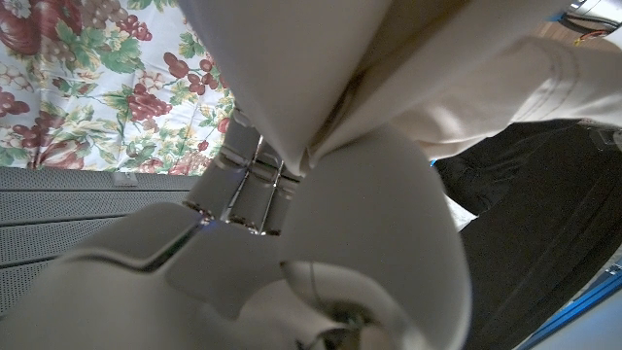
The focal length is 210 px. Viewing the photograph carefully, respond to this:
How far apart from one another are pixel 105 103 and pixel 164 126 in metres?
0.122

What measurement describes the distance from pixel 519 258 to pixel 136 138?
2.114 meters

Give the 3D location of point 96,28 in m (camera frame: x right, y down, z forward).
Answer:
(-0.364, -0.242, 0.374)

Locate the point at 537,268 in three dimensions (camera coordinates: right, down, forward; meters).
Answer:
(1.495, 0.530, 1.394)

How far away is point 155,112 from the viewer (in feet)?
1.738

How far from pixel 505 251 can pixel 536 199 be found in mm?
359

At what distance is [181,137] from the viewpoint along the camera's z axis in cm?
61.5

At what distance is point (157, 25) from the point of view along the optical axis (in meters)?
0.442

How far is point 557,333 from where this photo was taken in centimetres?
138.3

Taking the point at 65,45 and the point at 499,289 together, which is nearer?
the point at 65,45

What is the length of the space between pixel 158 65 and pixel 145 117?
0.119 metres

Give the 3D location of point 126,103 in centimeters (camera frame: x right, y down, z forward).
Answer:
(-40.5, -15.9, 48.6)

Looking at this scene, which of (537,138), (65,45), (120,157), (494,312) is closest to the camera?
(65,45)

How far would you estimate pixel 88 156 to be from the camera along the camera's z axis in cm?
49.3

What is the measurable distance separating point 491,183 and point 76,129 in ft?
4.404

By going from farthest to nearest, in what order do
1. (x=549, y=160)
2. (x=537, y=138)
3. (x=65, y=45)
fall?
(x=549, y=160)
(x=537, y=138)
(x=65, y=45)

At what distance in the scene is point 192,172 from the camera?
2.349ft

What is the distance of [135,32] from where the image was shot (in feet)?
1.374

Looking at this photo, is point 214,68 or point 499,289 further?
point 499,289

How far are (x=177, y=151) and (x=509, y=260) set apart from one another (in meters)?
2.002

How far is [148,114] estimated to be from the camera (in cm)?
52.1

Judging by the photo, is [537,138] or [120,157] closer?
[120,157]

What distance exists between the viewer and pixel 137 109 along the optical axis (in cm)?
50.1
